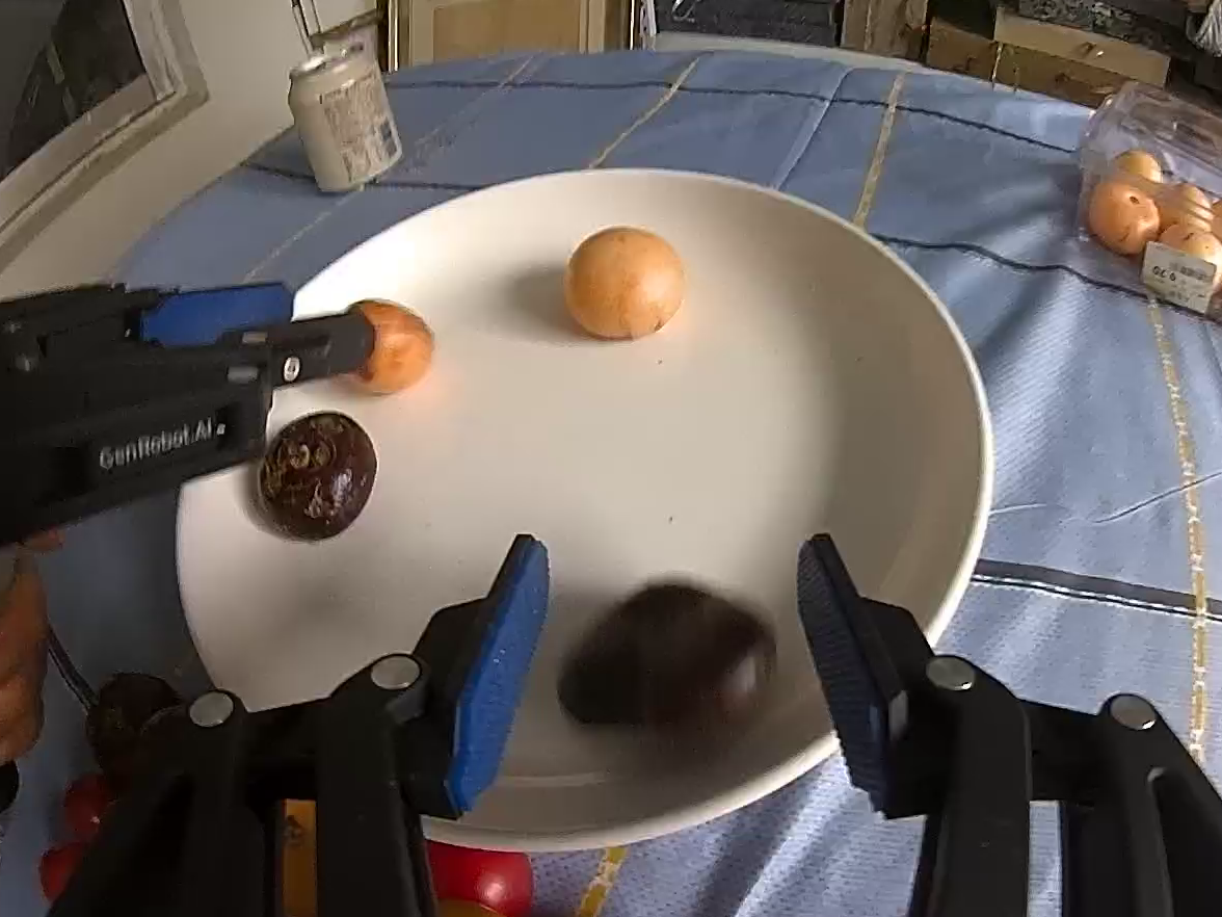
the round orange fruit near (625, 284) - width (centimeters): 4
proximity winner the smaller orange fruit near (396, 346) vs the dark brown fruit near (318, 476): dark brown fruit
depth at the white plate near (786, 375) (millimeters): 216
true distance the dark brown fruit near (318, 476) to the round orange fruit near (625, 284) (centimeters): 12
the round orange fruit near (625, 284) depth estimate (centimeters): 22
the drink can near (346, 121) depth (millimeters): 337
